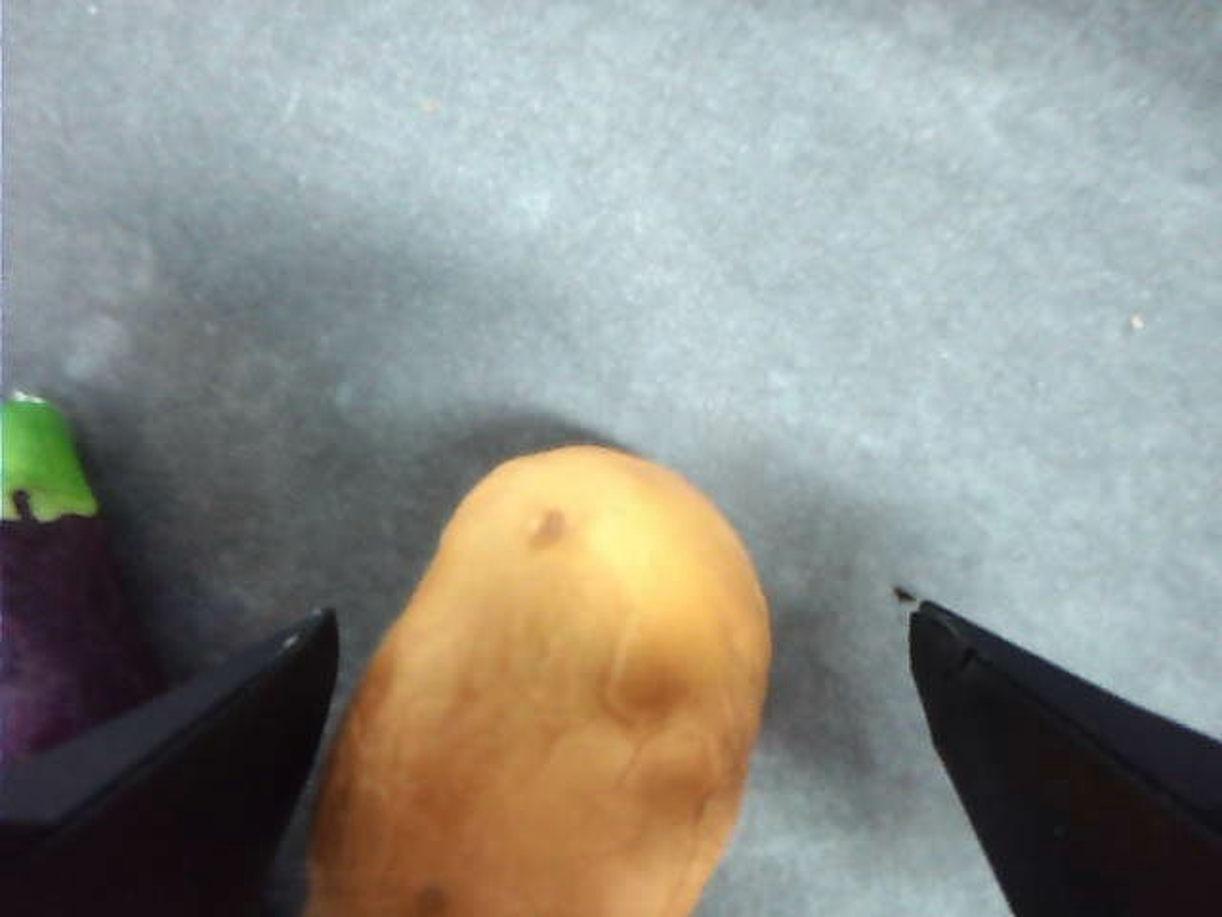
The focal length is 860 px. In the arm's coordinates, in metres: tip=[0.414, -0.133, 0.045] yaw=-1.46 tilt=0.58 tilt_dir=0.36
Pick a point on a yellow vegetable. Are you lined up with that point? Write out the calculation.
Yellow vegetable: pixel (545, 744)
Spot straight below the gripper: (625, 635)
Error right in the picture ≈ -0.008 m
Error up in the picture ≈ -0.014 m
Picture right, in the arm's axes = (cos(yaw), sin(yaw)) = (cos(-1.46), sin(-1.46)) = (0.111, -0.994)
Picture up, in the arm's axes = (-sin(yaw), cos(yaw)) = (0.994, 0.111)
Move = error right · picture right + error up · picture up = -0.008 · (0.111, -0.994) + (-0.014) · (0.994, 0.111) = (-0.015, 0.006) m
Target = tip + move = (0.414, -0.133) + (-0.015, 0.006) = (0.399, -0.127) m
Distance to move = √((-0.015)² + 0.006²) = 0.016 m
Lined up (within 0.02 m)? 0.016 < 0.02, so yes
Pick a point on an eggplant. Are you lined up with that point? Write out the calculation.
Eggplant: pixel (79, 663)
Spot straight below the gripper: (625, 635)
Error right in the picture ≈ -0.099 m
Error up in the picture ≈ -0.005 m
Picture right, in the arm's axes = (cos(yaw), sin(yaw)) = (cos(-1.46), sin(-1.46)) = (0.111, -0.994)
Picture up, in the arm's axes = (-sin(yaw), cos(yaw)) = (0.994, 0.111)
Move = error right · picture right + error up · picture up = -0.099 · (0.111, -0.994) + (-0.005) · (0.994, 0.111) = (-0.016, 0.098) m
Target = tip + move = (0.414, -0.133) + (-0.016, 0.098) = (0.398, -0.035) m
Distance to move = √((-0.016)² + 0.098²) = 0.099 m
Lined up (within 0.02 m)? 0.099 ≥ 0.02, so no
